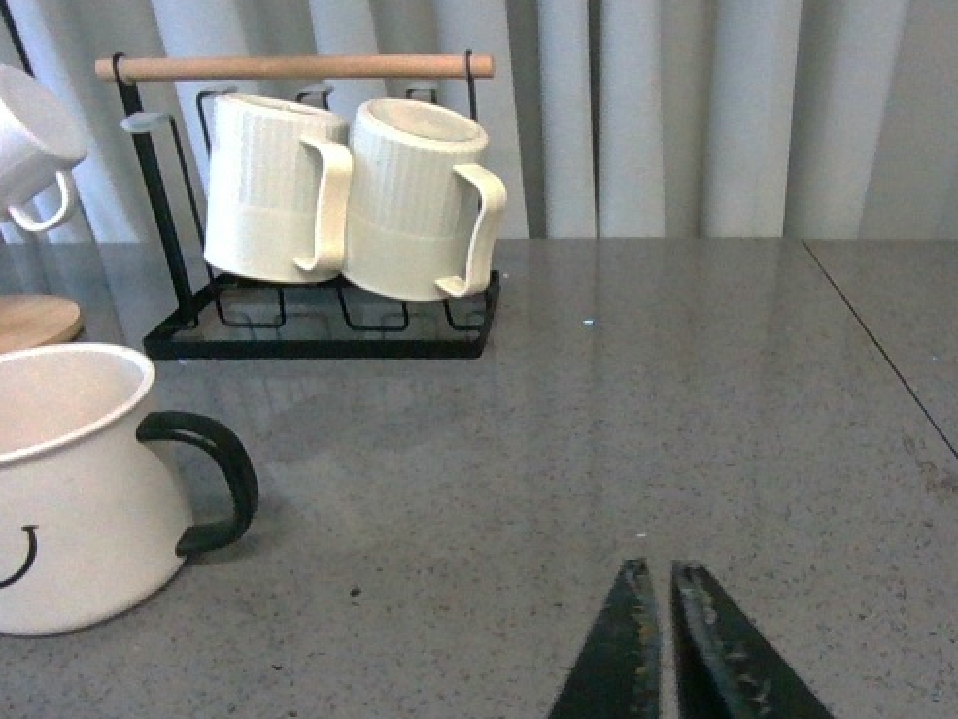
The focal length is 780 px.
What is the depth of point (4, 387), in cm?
32.4
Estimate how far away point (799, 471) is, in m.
0.40
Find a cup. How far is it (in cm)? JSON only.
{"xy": [70, 519], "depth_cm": 27.7}
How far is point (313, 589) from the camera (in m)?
0.33
